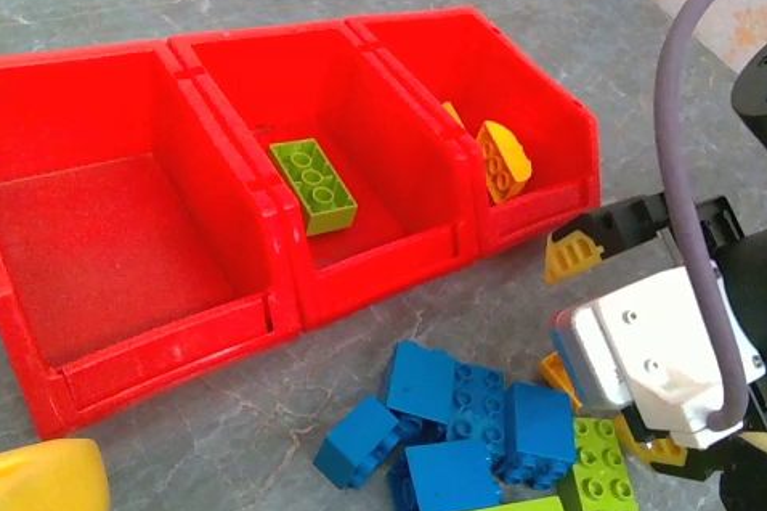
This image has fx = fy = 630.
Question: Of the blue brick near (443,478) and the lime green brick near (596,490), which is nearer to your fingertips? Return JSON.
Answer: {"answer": "blue brick"}

